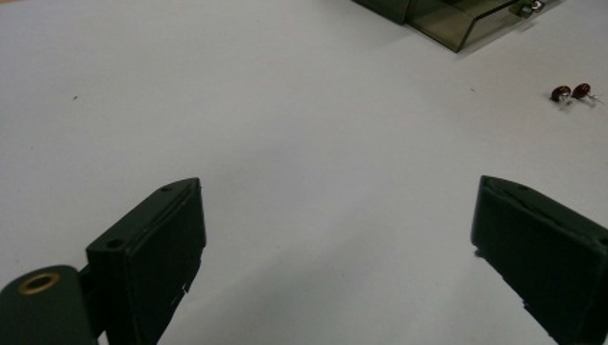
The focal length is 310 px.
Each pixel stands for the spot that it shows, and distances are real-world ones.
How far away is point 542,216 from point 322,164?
4.66 inches

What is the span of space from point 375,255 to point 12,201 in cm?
17.6

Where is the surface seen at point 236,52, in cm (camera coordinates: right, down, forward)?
(-5.4, -9.6, 25.0)

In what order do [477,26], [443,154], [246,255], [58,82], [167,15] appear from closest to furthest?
1. [246,255]
2. [443,154]
3. [58,82]
4. [477,26]
5. [167,15]

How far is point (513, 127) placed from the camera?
21.1 cm

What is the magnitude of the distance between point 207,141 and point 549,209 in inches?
6.40

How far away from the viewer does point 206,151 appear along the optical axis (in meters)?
0.179

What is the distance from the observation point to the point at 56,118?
7.46 inches

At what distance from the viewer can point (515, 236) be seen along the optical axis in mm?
75

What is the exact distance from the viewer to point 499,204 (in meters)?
0.079

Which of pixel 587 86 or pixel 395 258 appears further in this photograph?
pixel 587 86

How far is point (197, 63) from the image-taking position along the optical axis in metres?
0.235

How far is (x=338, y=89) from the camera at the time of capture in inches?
8.87

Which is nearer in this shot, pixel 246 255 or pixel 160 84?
pixel 246 255

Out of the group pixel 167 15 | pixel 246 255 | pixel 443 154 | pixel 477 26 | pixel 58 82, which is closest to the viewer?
pixel 246 255

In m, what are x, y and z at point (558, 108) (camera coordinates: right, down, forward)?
(0.188, -0.047, 0.228)

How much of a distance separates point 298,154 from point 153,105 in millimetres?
102

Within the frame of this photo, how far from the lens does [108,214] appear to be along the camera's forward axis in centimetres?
14.9

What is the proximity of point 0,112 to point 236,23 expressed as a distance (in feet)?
0.597

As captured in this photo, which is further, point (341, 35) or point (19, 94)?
point (341, 35)

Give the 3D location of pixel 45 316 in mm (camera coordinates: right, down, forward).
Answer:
(-41, 23, 50)

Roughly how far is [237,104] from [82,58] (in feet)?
0.426

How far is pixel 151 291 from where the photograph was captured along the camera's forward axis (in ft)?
0.214
